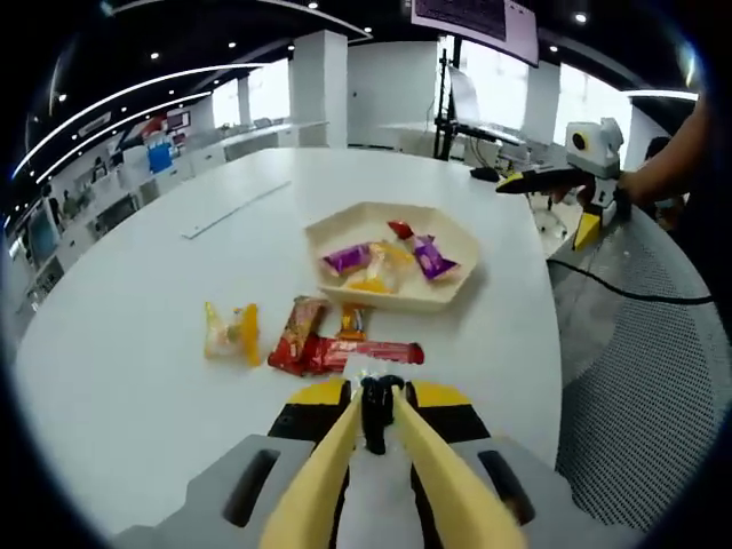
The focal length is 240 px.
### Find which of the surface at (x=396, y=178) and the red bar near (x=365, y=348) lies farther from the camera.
surface at (x=396, y=178)

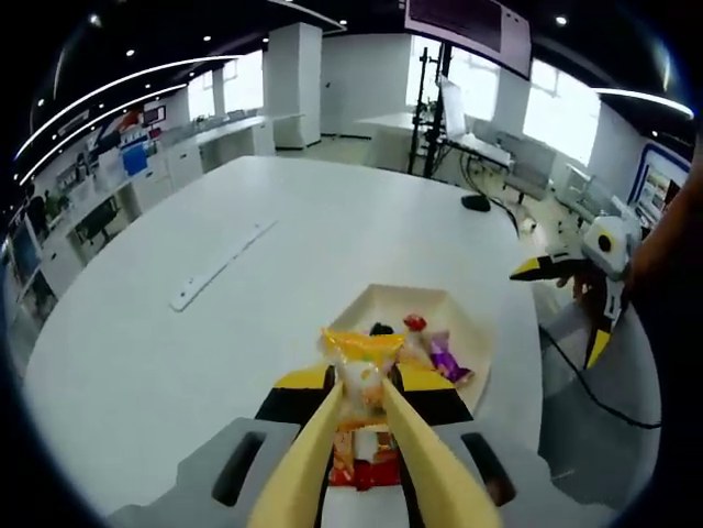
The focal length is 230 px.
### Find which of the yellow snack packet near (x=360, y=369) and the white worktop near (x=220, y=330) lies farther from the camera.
white worktop

